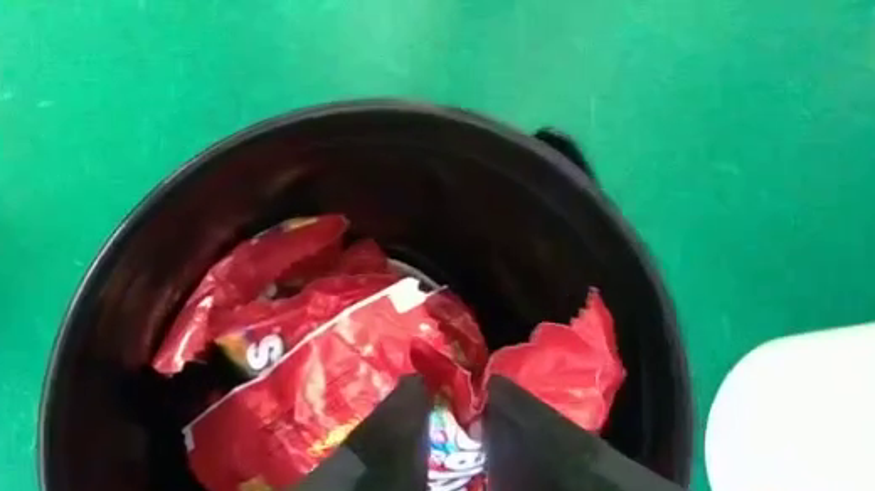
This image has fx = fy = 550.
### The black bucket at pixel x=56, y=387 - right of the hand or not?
Nope

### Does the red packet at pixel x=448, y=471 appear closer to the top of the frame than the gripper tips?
Nope

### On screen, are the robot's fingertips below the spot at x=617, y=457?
Nope

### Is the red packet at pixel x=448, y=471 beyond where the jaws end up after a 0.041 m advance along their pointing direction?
Nope

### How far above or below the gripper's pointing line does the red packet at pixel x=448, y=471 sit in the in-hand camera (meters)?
0.037 m down

